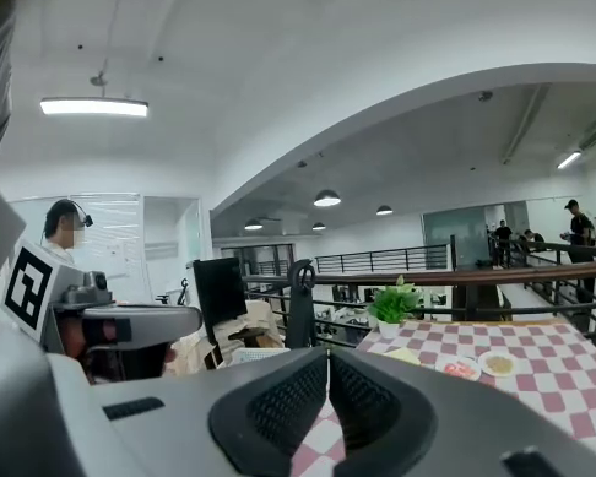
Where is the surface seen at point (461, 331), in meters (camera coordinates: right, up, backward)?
(0.733, -0.415, -0.573)

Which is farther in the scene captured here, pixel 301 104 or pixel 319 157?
pixel 319 157

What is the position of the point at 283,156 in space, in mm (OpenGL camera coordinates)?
(-149, 799, -1760)

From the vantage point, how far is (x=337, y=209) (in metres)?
6.564

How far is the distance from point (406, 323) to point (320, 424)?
2.358ft

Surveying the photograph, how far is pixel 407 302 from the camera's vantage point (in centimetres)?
62.2

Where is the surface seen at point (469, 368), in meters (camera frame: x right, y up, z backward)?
(0.536, -0.411, -0.349)

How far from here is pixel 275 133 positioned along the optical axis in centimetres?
187.7

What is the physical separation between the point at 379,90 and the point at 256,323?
1.889 metres

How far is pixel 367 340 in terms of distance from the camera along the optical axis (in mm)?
738

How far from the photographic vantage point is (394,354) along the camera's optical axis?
0.529 m

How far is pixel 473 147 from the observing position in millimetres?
2826

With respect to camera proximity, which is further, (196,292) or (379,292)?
(196,292)

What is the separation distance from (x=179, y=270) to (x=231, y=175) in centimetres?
265.0

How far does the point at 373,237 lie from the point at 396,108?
5642mm

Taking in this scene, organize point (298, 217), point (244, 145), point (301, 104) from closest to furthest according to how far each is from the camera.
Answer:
point (301, 104) → point (244, 145) → point (298, 217)

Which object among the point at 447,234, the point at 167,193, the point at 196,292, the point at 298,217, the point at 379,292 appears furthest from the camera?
the point at 298,217

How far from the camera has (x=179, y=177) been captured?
112.43 inches

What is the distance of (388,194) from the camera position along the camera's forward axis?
536.8cm

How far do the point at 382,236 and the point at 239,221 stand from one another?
4.735 metres

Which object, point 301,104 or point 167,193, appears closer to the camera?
point 301,104

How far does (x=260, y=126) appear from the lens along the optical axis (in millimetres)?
2096

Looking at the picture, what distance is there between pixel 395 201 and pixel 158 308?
242.83 inches
